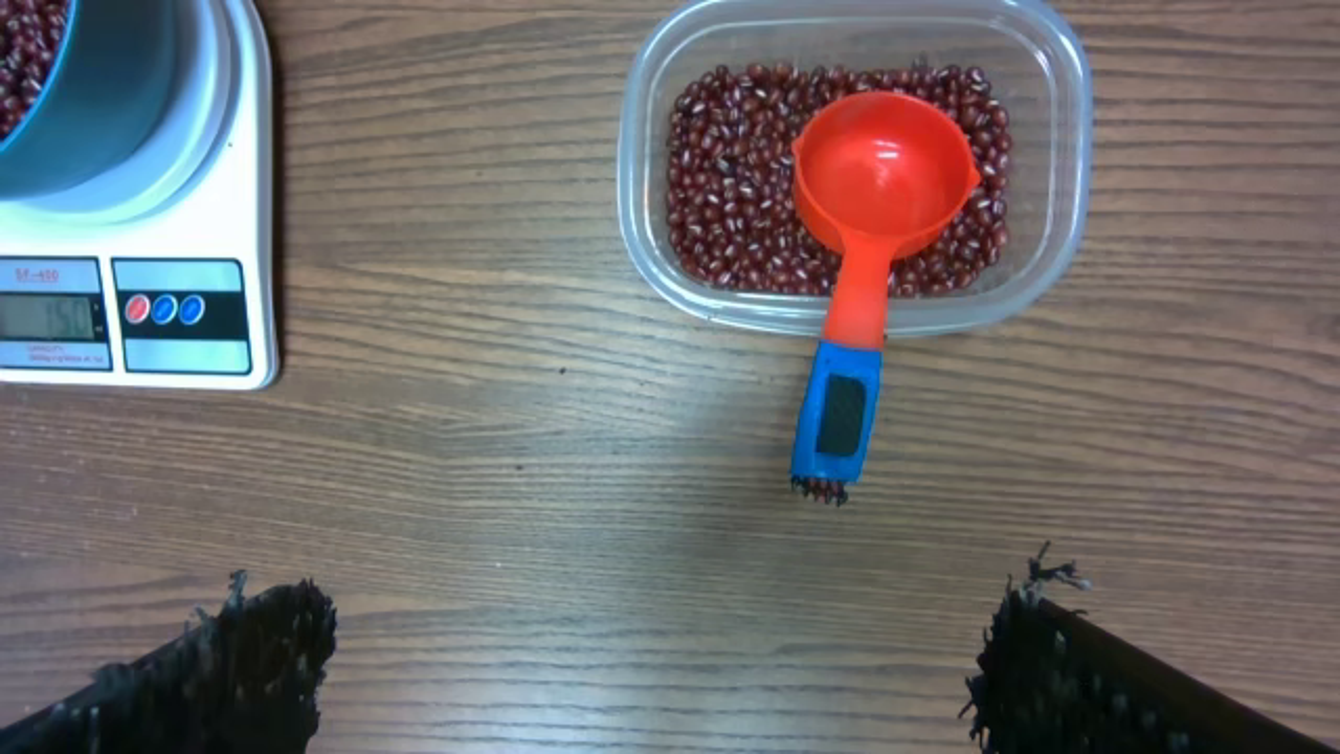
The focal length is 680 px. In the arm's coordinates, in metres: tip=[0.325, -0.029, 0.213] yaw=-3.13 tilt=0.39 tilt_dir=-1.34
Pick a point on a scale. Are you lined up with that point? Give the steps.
Scale: pixel (137, 304)
Where the gripper would land: (707, 426)
Offset right in the image ≈ -0.272 m
Offset up in the image ≈ 0.054 m
Image right, in the arm's axes = (cos(yaw), sin(yaw)) = (cos(-3.13), sin(-3.13)) = (-1.000, -0.012)
Image up, in the arm's axes = (-sin(yaw), cos(yaw)) = (0.012, -1.000)
Move = offset right * image right + offset up * image up = -0.272 * (-1.000, -0.012) + 0.054 * (0.012, -1.000) = (0.273, -0.051) m
Target = tip + move = (0.325, -0.029) + (0.273, -0.051) = (0.598, -0.080) m
Length of the move = sqrt(0.273^2 + (-0.051)^2) = 0.278 m
Lined up (within 0.02 m)? 0.278 >= 0.02, so no
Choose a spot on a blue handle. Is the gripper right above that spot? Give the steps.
Blue handle: pixel (834, 422)
Where the gripper would land: (707, 426)
Offset right in the image ≈ 0.043 m
Offset up in the image ≈ 0.014 m
Image right, in the arm's axes = (cos(yaw), sin(yaw)) = (cos(-3.13), sin(-3.13)) = (-1.000, -0.012)
Image up, in the arm's axes = (-sin(yaw), cos(yaw)) = (0.012, -1.000)
Move = offset right * image right + offset up * image up = 0.043 * (-1.000, -0.012) + 0.014 * (0.012, -1.000) = (-0.043, -0.015) m
Target = tip + move = (0.325, -0.029) + (-0.043, -0.015) = (0.282, -0.044) m
Length of the move = sqrt((-0.043)^2 + (-0.015)^2) = 0.046 m
Lined up (within 0.02 m)? 0.046 >= 0.02, so no
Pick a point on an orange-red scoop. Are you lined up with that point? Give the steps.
Orange-red scoop: pixel (886, 174)
Where the gripper would land: (707, 426)
Offset right in the image ≈ 0.071 m
Offset up in the image ≈ 0.106 m
Image right, in the arm's axes = (cos(yaw), sin(yaw)) = (cos(-3.13), sin(-3.13)) = (-1.000, -0.012)
Image up, in the arm's axes = (-sin(yaw), cos(yaw)) = (0.012, -1.000)
Move = offset right * image right + offset up * image up = 0.071 * (-1.000, -0.012) + 0.106 * (0.012, -1.000) = (-0.070, -0.107) m
Target = tip + move = (0.325, -0.029) + (-0.070, -0.107) = (0.255, -0.136) m
Length of the move = sqrt((-0.070)^2 + (-0.107)^2) = 0.128 m
Lined up (within 0.02 m)? 0.128 >= 0.02, so no
